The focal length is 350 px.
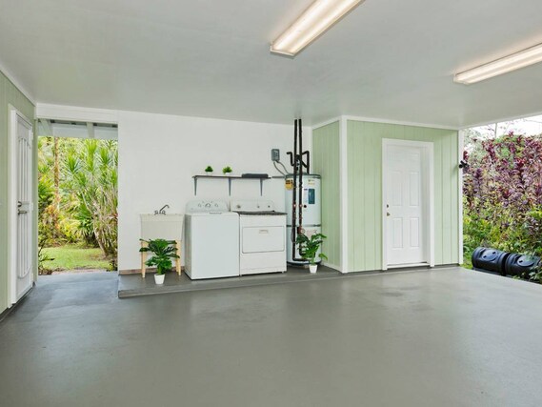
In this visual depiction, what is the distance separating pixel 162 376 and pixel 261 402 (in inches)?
29.6

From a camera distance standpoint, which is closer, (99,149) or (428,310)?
(428,310)

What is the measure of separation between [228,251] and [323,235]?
161cm

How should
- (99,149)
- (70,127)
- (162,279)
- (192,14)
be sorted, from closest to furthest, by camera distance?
(192,14)
(162,279)
(70,127)
(99,149)

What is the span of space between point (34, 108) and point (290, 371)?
4938mm

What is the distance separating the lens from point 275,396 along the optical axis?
2171 millimetres

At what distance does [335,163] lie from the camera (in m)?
5.84

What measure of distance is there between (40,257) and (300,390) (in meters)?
6.35

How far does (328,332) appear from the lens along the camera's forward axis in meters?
3.25

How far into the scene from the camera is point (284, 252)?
552 cm

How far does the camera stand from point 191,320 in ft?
11.7

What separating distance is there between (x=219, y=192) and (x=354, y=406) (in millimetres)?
4364

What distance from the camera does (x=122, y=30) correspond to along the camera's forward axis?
9.21ft

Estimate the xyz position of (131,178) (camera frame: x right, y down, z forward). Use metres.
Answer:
(-2.18, -0.39, 5.45)

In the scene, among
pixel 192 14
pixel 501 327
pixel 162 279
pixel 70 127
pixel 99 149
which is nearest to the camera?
pixel 192 14

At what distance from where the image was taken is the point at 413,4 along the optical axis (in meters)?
2.43

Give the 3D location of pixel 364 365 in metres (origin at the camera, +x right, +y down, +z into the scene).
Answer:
(0.69, 1.20, 2.59)

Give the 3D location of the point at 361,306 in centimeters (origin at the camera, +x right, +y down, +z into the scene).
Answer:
(105, 119, 405)

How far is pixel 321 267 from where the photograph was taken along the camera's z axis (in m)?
6.02

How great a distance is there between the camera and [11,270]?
148 inches

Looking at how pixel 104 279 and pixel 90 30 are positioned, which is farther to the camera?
pixel 104 279

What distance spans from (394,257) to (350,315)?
9.30 ft

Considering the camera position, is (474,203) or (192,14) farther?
(474,203)
